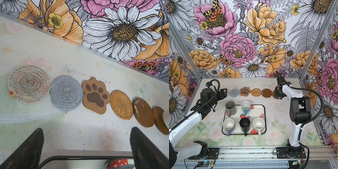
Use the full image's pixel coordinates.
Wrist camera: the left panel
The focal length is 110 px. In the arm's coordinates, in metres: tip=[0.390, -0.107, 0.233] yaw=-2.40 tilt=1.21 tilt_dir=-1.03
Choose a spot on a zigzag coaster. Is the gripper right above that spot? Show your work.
Zigzag coaster: at (29, 84)
Where the gripper would land: (39, 157)
Error right in the image ≈ -0.066 m
Error up in the image ≈ 0.150 m
Image right, in the arm's axes = (cos(yaw), sin(yaw)) = (cos(-2.40), sin(-2.40)) = (-0.737, -0.675)
Image up, in the arm's axes = (-sin(yaw), cos(yaw)) = (0.675, -0.737)
Move = error right · image right + error up · image up = -0.066 · (-0.737, -0.675) + 0.150 · (0.675, -0.737) = (0.150, -0.066) m
Target = tip + move = (0.390, -0.107) + (0.150, -0.066) = (0.540, -0.173) m
Length of the move = √(0.150² + (-0.066)²) = 0.164 m
Lined up (within 0.02 m)? 0.164 ≥ 0.02, so no
